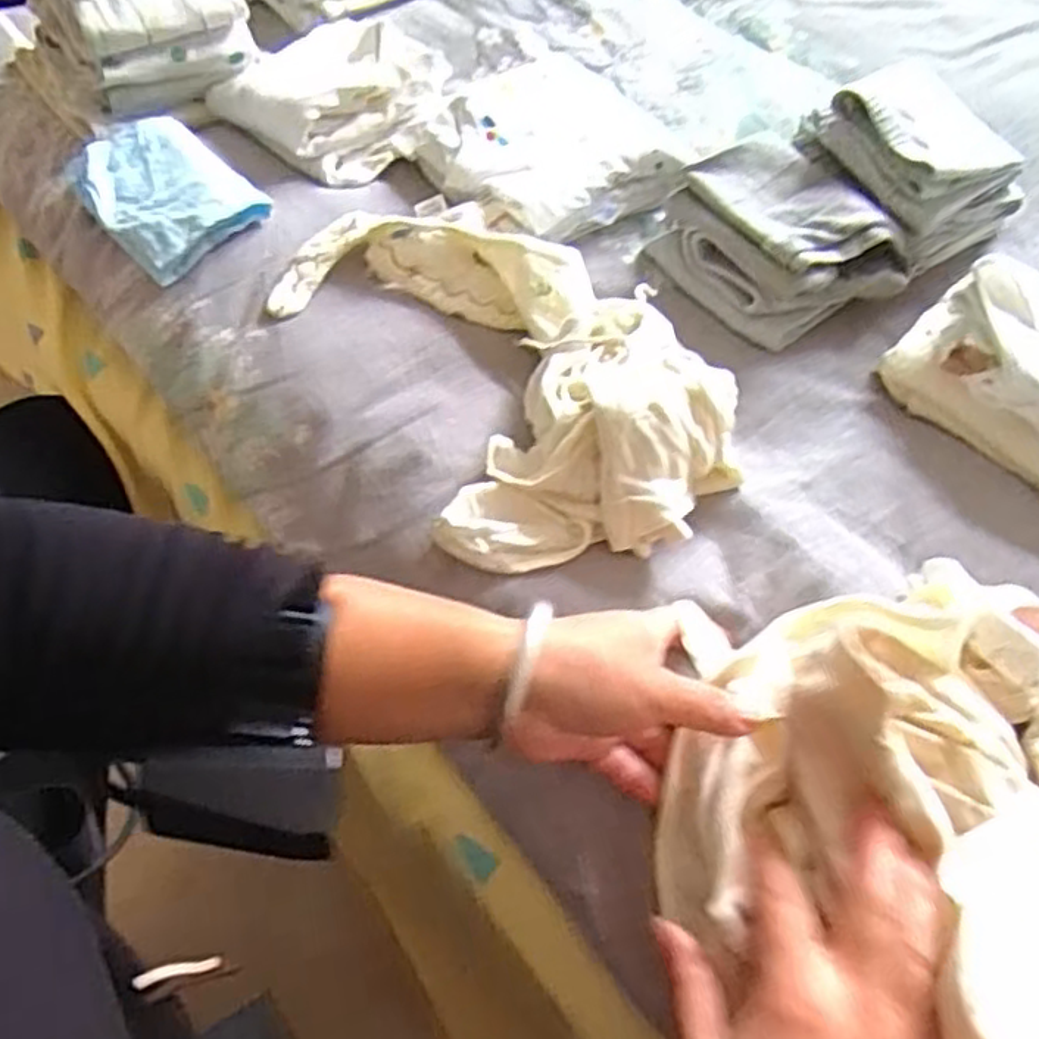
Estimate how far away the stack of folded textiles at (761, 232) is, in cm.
60.9
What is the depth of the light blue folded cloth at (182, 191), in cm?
60.3
